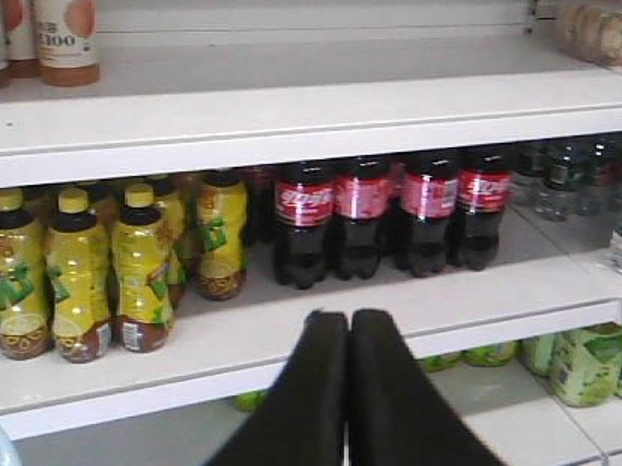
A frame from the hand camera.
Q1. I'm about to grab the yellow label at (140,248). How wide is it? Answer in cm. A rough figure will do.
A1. 5 cm

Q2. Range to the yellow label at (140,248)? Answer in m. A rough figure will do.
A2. 0.82 m

